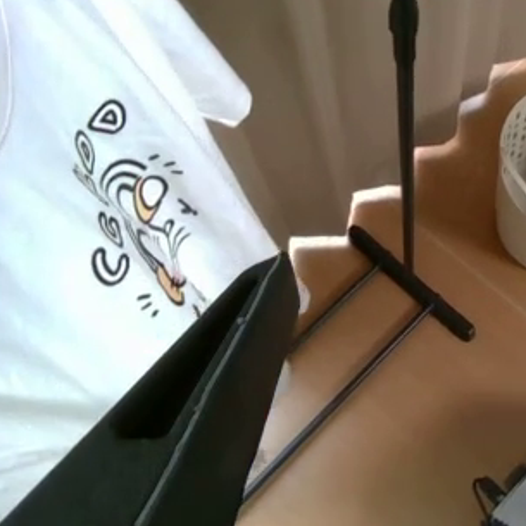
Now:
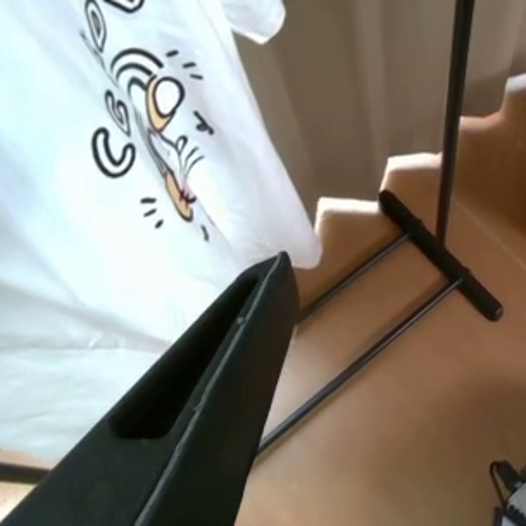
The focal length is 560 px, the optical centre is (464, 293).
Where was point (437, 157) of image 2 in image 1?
[398, 189]
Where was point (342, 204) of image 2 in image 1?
[312, 241]
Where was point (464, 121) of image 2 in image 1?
[421, 152]
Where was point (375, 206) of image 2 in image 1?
[344, 240]
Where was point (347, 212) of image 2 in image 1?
[318, 249]
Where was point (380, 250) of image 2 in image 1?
[354, 283]
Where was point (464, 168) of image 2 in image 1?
[425, 196]
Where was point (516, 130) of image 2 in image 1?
[473, 154]
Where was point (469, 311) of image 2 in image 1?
[444, 334]
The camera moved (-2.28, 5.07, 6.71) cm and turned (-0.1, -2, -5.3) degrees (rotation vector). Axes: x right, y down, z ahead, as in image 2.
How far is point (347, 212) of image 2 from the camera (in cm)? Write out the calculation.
Match in image 1: (318, 249)
Lens distortion: small
Corrected for the turn = (318, 249) rotated by (0.1, 2, 5.3) degrees = (343, 236)
Parallax in y = 236 − 212 = 24 px
Pixels from centre = 236 − 293 = -57 px
Depth = (focal length × move down − pixels from centre × move ahead) / parallax = (560 × 5.07 − (-57) × 6.71) / 24 = (2839.2 − (-382.47)) / 24 = 3221.67 / 24 = 134.2 cm
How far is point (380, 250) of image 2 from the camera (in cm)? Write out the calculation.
Match in image 1: (354, 283)
Lens distortion: small
Corrected for the turn = (354, 283) rotated by (0.1, 2, 5.3) degrees = (376, 273)
Parallax in y = 273 − 250 = 23 px
Pixels from centre = 273 − 293 = -20 px
Depth = (focal length × move down − pixels from centre × move ahead) / parallax = (560 × 5.07 − (-20) × 6.71) / 23 = (2839.2 − (-134.2)) / 23 = 2973.4 / 23 = 129.3 cm
